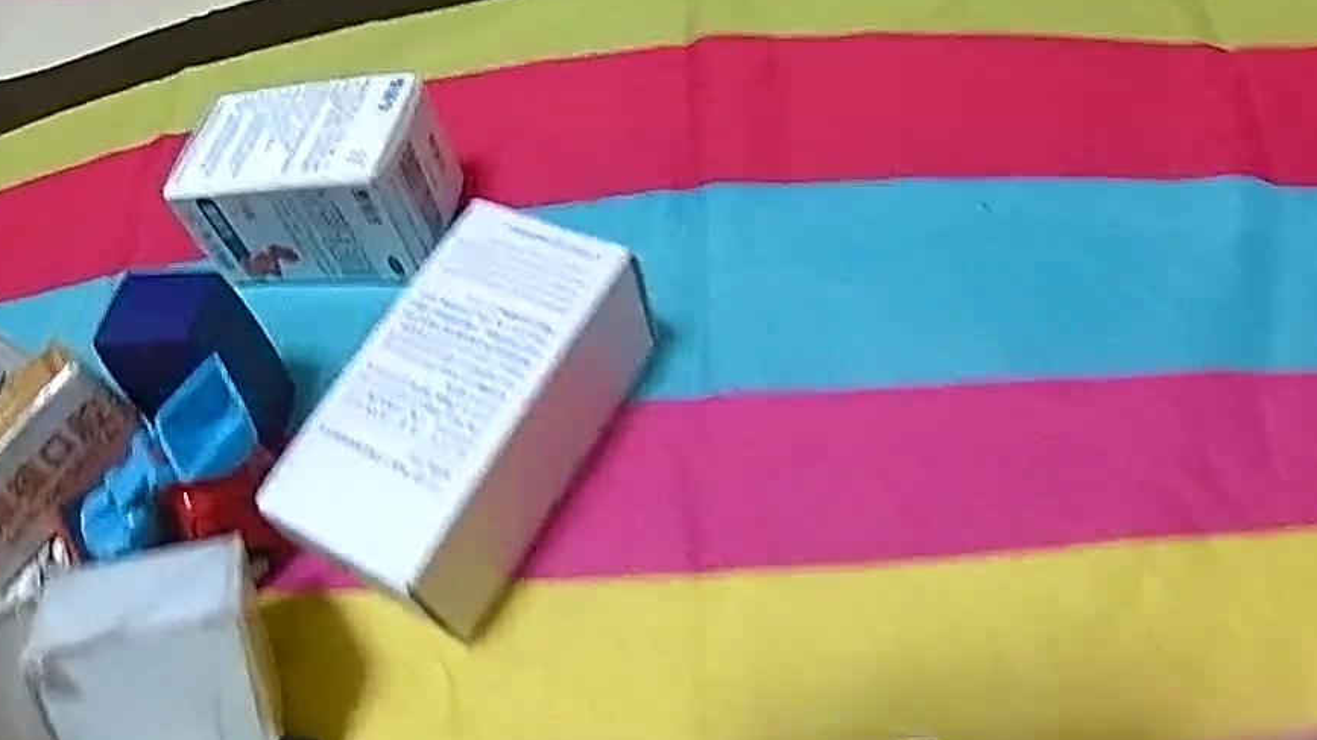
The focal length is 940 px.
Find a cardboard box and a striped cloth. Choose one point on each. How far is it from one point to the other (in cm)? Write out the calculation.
Cardboard box: pixel (432, 465), depth ≈ 16.8 cm
Striped cloth: pixel (1115, 46), depth ≈ 23.6 cm
Difference in the image plane ≈ 23.3 cm
Depth difference = 23.6 - 16.8 = 6.8 cm
Distance = √(difference in the image plane² + depth difference²) = √(23.3² + 6.8²) = 24.3 cm
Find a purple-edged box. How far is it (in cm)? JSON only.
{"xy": [170, 321], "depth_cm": 18.0}
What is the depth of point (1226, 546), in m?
0.168
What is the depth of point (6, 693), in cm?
14.7
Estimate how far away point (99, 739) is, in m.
0.149
